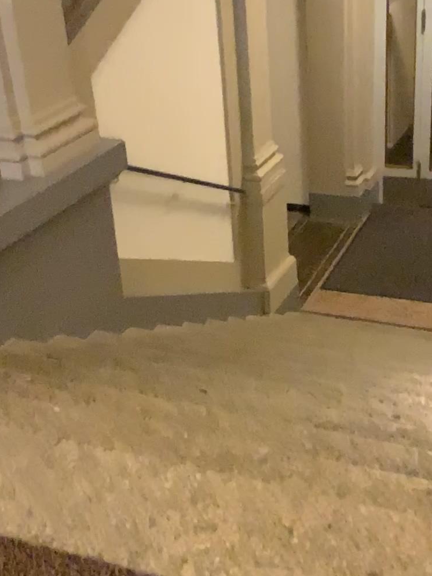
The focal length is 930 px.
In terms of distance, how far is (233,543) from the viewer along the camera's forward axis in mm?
2004

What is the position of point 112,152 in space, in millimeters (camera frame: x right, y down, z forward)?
(-504, -659, 4501)

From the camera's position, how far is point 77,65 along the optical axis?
450 cm

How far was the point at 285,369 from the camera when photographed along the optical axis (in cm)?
401

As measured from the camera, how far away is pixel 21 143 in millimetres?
4345

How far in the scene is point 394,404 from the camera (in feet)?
11.4

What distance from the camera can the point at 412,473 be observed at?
252 cm

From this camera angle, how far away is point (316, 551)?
1.96 m

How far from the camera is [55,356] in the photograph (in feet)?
12.6

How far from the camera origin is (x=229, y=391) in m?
3.40
